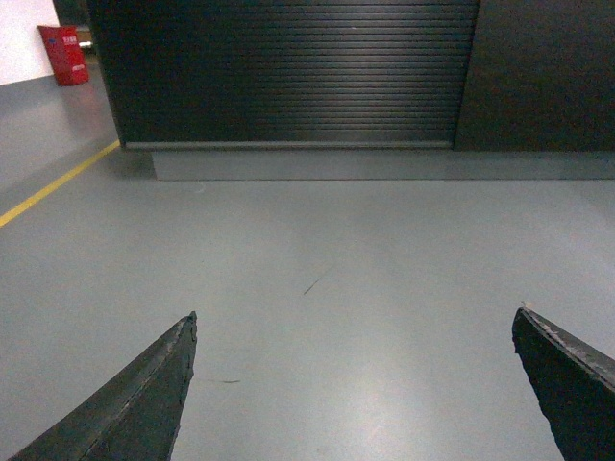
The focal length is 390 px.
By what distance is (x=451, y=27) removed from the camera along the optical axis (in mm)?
1371

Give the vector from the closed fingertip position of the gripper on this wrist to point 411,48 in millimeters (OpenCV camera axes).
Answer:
(346, -723, 1312)

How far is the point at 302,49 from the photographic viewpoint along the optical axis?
4.705ft

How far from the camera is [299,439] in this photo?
687 mm

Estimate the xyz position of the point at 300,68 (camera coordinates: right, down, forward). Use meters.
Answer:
(-0.057, -0.651, 1.472)

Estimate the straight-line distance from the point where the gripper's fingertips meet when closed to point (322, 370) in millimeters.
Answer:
748

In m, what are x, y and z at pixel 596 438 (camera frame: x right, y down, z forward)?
(0.053, 0.038, 0.073)

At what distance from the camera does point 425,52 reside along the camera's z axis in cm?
141.9

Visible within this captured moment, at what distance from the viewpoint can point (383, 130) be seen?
1.576 meters

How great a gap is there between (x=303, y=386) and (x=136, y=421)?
0.751 metres

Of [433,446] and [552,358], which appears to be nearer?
[552,358]

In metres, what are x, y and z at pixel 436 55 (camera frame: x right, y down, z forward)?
(0.449, -0.679, 1.420)

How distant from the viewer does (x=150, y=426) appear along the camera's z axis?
7.7 centimetres

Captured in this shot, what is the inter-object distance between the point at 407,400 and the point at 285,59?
1253 mm

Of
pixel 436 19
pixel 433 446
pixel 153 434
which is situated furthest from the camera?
pixel 436 19

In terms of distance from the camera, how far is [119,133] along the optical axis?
160.8 cm

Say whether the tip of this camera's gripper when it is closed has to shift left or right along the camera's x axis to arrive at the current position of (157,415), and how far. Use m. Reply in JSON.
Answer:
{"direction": "left", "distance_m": 0.042}

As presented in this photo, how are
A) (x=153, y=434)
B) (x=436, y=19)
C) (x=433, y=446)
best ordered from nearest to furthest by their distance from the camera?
(x=153, y=434), (x=433, y=446), (x=436, y=19)

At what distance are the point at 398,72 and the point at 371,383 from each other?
3.826 ft

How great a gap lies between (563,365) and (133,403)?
0.280 ft

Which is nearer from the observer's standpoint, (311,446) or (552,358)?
(552,358)

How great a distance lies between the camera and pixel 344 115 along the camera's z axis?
155.4cm

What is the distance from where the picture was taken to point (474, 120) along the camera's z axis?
1523 millimetres

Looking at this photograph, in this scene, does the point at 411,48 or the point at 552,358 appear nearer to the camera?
the point at 552,358

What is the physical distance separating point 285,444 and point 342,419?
115mm

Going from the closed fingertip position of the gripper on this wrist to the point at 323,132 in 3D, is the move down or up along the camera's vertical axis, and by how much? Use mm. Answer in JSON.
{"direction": "up", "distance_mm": 462}

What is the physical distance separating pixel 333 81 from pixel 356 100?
0.116 m
